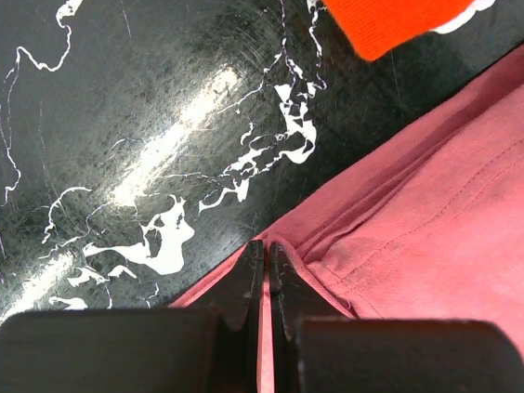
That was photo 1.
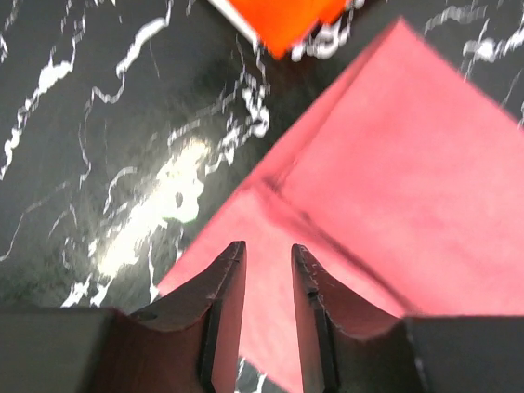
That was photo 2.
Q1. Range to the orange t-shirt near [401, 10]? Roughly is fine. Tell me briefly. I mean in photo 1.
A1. It's roughly 7 centimetres from the lens.

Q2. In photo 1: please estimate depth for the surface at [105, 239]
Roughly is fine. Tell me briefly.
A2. 17 centimetres.

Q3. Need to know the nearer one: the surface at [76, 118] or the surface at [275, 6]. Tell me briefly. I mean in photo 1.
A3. The surface at [275, 6] is nearer.

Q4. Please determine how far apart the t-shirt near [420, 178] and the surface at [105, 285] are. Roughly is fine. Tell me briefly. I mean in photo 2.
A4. About 24 centimetres apart.

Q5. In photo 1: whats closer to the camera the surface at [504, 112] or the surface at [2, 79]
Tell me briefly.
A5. The surface at [504, 112] is in front.

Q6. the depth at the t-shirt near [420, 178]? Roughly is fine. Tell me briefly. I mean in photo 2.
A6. 25 centimetres.

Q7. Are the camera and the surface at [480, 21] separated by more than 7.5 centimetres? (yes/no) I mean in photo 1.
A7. Yes

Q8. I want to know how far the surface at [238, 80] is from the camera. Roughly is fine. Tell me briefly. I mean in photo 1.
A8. Roughly 14 centimetres.

